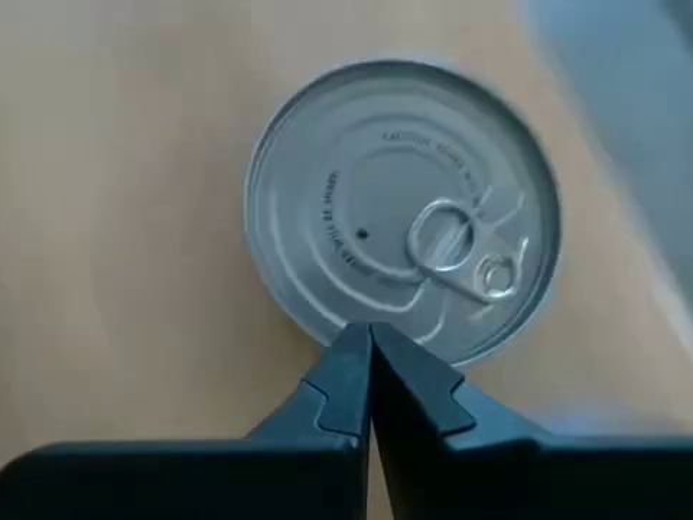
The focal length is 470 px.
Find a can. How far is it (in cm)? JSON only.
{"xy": [402, 210], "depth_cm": 12.7}
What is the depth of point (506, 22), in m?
0.168
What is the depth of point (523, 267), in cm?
12.8
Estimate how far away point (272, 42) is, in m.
0.157
